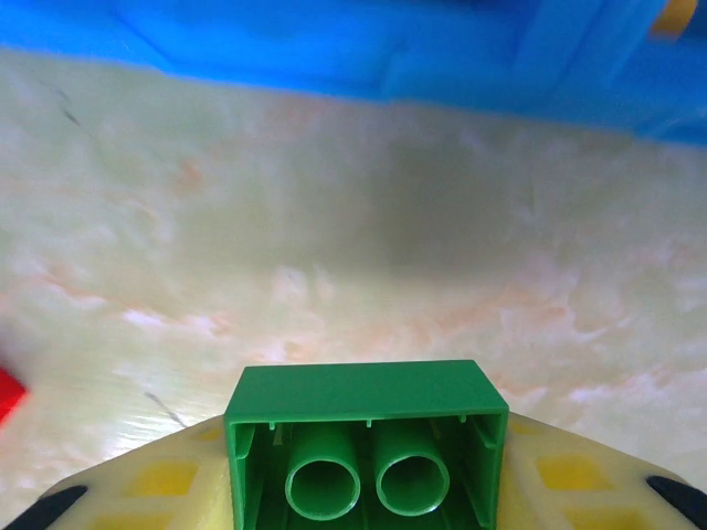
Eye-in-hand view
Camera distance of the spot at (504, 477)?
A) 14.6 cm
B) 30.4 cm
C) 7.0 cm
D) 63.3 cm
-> C
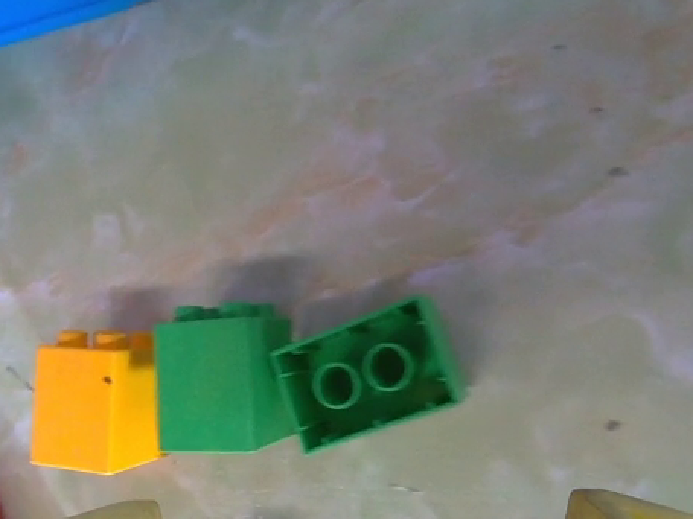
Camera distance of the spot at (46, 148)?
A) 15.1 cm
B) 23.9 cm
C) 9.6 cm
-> B
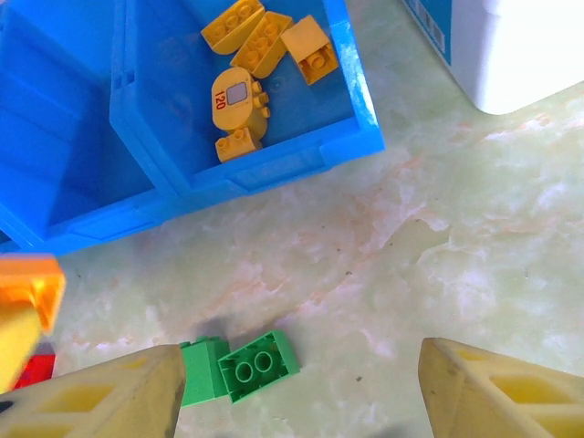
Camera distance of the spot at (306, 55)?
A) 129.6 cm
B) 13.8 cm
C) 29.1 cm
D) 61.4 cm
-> C
